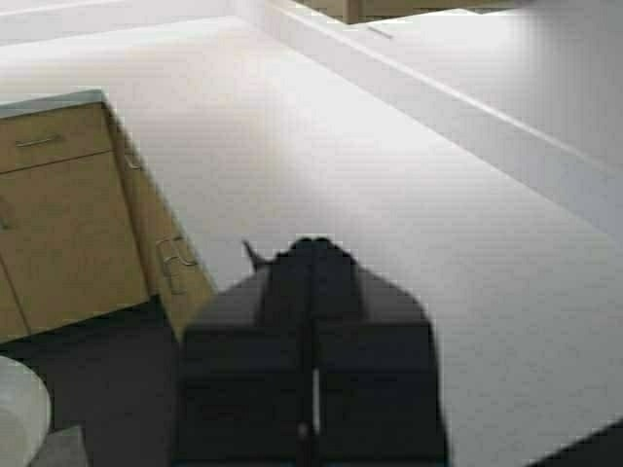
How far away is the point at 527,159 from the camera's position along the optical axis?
42.30 inches

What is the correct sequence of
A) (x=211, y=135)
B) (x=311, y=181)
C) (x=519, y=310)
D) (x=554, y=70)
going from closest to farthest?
(x=519, y=310) → (x=554, y=70) → (x=311, y=181) → (x=211, y=135)

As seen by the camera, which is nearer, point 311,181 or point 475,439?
point 475,439

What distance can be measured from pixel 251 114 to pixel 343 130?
232 millimetres

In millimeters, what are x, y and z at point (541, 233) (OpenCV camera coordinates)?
(312, 24, 961)

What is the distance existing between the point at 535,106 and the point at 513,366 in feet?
1.605

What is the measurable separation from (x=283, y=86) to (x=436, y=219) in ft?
2.356

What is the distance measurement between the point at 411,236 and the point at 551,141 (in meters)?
0.286

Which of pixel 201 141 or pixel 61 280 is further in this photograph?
pixel 61 280

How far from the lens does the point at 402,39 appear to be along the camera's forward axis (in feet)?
4.382

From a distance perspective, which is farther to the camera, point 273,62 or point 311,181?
point 273,62

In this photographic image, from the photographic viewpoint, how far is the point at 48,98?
1.588 metres

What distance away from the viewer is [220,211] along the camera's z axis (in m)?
1.047

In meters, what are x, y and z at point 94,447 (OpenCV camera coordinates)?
(-0.637, 0.603, 1.629)

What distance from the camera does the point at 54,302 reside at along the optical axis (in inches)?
72.22

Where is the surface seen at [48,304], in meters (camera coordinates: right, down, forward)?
(-0.852, 0.256, 1.829)

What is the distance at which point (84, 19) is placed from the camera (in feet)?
6.460

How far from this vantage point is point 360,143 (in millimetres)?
1260

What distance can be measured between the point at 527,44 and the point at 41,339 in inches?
67.86

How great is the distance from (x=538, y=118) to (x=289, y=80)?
75.7 centimetres

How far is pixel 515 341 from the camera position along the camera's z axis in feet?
2.474

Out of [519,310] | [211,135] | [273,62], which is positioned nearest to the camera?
[519,310]

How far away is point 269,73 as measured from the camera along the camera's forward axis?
5.423 feet
